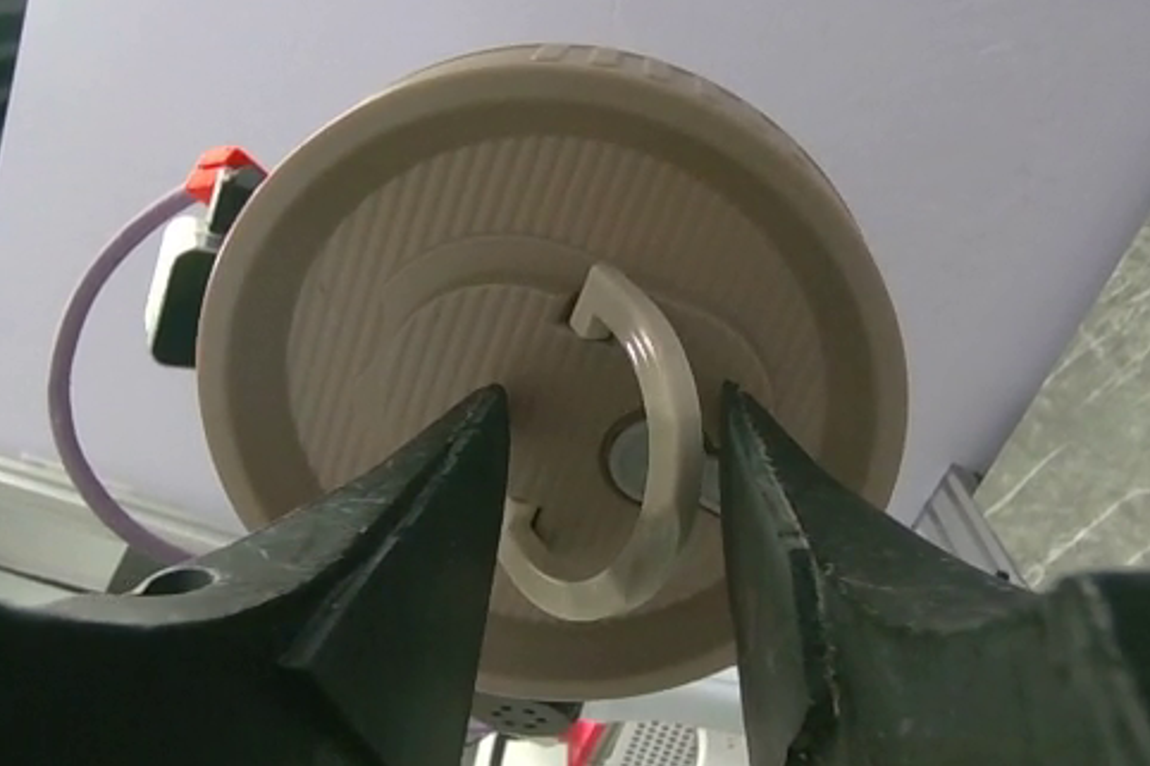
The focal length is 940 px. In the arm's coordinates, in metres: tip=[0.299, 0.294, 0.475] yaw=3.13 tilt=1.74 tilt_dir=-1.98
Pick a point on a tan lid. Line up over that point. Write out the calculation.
Tan lid: at (404, 268)
Spot straight below the gripper: (636, 419)
Gap right in the picture ≈ 0.006 m, after correcting for the viewing angle (in raw pixels, the point is left of the landing spot)
Gap up in the picture ≈ 0.009 m
Picture right, in the arm's axes = (cos(yaw), sin(yaw)) = (cos(3.13), sin(3.13)) = (-1.000, 0.012)
Picture up, in the arm's axes = (-sin(yaw), cos(yaw)) = (-0.012, -1.000)
Move = gap right × picture right + gap up × picture up = 0.006 × (-1.000, 0.012) + 0.009 × (-0.012, -1.000) = (-0.006, -0.009) m
New position = tip + move = (0.299, 0.294) + (-0.006, -0.009) = (0.293, 0.285) m
Distance to move = √((-0.006)² + (-0.009)²) = 0.011 m
Lined up before moving (within 0.02 m)? 0.011 < 0.02, so yes
